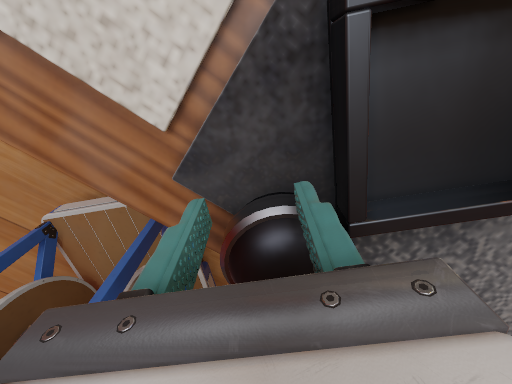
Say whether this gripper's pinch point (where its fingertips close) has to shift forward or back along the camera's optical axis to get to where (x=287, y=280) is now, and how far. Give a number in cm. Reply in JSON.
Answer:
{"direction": "back", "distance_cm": 9.0}

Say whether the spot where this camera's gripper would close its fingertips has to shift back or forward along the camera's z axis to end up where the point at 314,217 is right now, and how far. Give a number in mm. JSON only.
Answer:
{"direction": "back", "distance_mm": 45}

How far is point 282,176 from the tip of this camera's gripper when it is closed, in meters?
0.046

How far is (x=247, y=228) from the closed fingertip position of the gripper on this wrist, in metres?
0.023

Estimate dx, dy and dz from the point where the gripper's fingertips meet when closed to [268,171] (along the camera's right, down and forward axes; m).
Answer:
(0.013, -0.023, 0.033)

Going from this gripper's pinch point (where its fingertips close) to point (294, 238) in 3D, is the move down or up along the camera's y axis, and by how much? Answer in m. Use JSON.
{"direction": "down", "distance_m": 0.023}

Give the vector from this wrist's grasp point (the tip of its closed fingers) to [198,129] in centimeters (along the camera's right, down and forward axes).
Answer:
(-4.0, -5.4, 2.7)

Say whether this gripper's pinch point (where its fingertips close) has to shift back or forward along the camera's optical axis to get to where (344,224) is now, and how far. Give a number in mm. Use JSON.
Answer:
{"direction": "forward", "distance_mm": 27}

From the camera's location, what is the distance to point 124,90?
162 mm

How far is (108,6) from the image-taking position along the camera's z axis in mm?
142

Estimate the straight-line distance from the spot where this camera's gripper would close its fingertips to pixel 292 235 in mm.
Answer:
34

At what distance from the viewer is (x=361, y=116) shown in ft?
0.447

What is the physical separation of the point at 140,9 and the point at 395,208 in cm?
21.2

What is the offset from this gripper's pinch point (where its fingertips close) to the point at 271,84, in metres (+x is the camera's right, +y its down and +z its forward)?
(0.013, -0.079, 0.006)

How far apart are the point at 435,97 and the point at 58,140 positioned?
0.892 feet

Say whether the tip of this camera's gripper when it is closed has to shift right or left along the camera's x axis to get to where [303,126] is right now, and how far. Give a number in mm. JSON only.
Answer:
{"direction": "right", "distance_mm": 37}

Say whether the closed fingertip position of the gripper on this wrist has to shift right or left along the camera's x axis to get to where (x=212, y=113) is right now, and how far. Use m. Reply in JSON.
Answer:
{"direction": "left", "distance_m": 0.027}

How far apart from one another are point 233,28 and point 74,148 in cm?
14.9

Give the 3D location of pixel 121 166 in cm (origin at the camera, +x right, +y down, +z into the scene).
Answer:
(-10.8, -2.1, 19.3)

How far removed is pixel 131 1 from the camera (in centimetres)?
14.1
